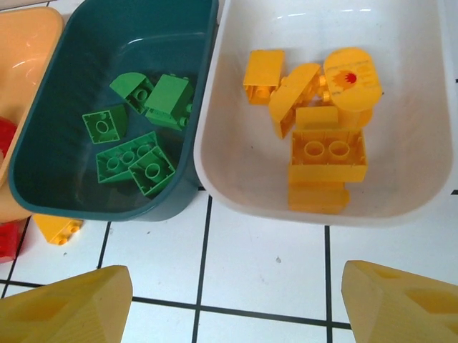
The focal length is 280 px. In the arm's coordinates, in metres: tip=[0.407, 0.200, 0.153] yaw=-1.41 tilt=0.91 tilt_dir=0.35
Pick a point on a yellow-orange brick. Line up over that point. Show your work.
Yellow-orange brick: pixel (57, 229)
Spot straight below the gripper: (277, 291)
Error right in the picture ≈ -0.200 m
Error up in the picture ≈ 0.057 m
Picture right, in the arm's axes = (cos(yaw), sin(yaw)) = (cos(-1.41), sin(-1.41)) = (0.160, -0.987)
Picture up, in the arm's axes = (-sin(yaw), cos(yaw)) = (0.987, 0.160)
Move = error right · picture right + error up · picture up = -0.200 · (0.160, -0.987) + 0.057 · (0.987, 0.160) = (0.024, 0.207) m
New position = tip + move = (0.407, 0.200) + (0.024, 0.207) = (0.431, 0.407) m
Length of the move = √(0.024² + 0.207²) = 0.208 m
Lined up to begin with (within 0.02 m)? 0.208 ≥ 0.02, so no
